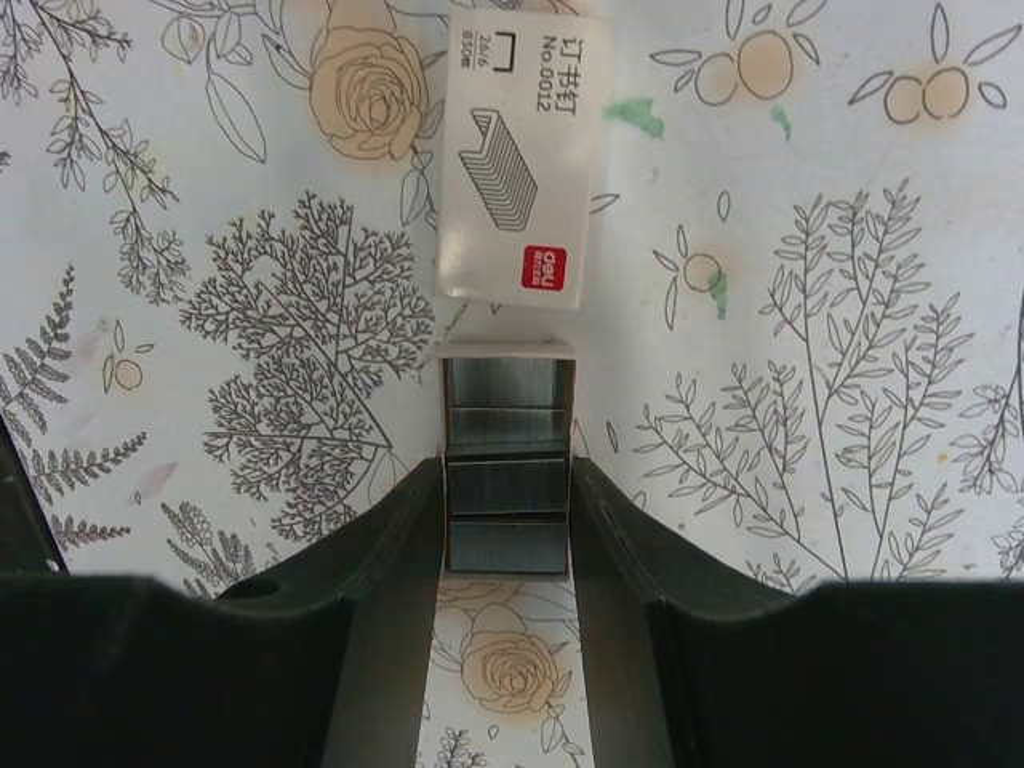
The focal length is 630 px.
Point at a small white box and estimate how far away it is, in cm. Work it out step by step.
Pixel: (528, 72)
Edges: (443, 154), (592, 163)
Size in pixels = sqrt((592 - 443)^2 + (163 - 154)^2) = 149 px
Actual size ≈ 2.9 cm
Depth = focal length * actual size / size in pixels = 630 * 2.9 / 149 = 12.3 cm
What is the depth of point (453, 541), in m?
0.142
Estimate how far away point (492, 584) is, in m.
0.162
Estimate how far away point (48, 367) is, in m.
0.156
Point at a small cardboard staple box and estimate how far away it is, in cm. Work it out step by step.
Pixel: (506, 396)
Edges: (507, 344), (507, 576)
Size in pixels = 576 - 344 = 232 px
Actual size ≈ 5.3 cm
Depth = focal length * actual size / size in pixels = 630 * 5.3 / 232 = 14.4 cm
